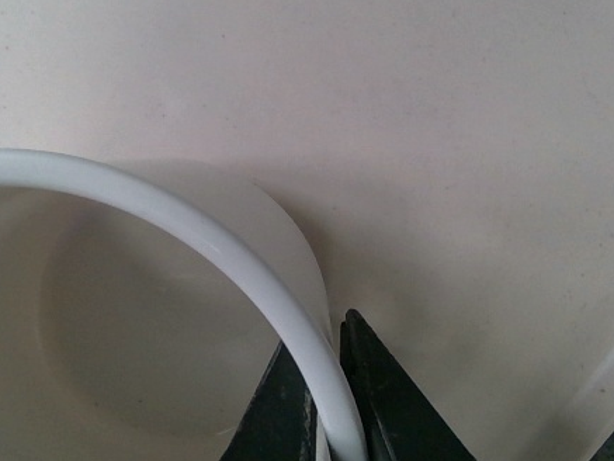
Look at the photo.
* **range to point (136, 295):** 159 mm
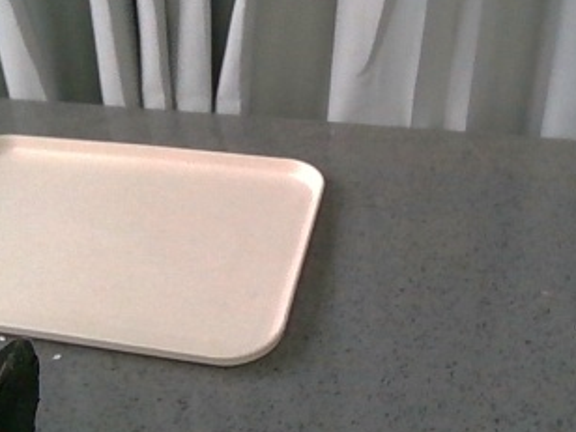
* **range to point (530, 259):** 516 mm
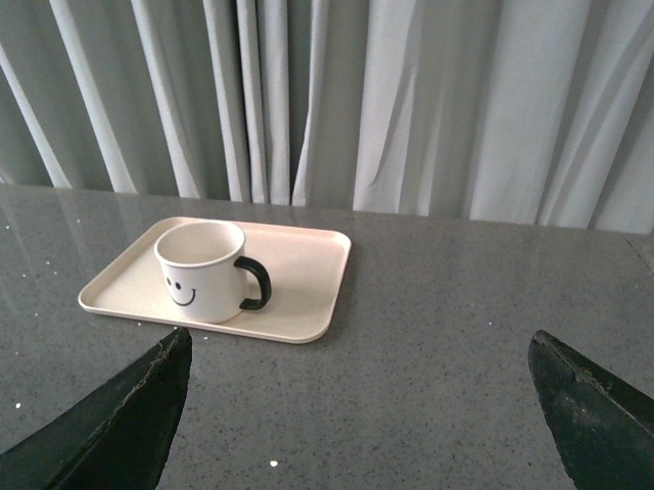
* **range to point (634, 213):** 601 mm
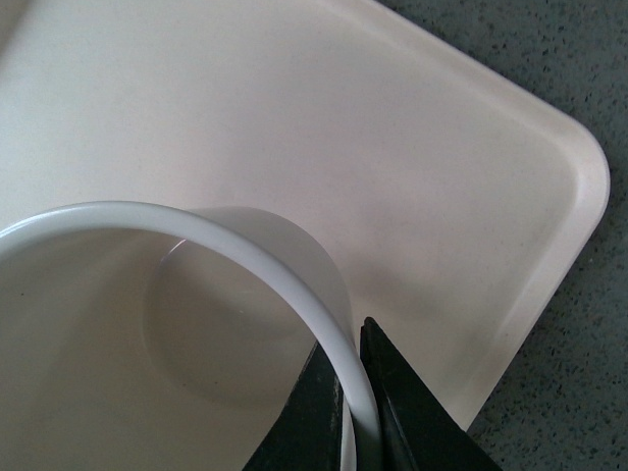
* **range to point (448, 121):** 196 mm
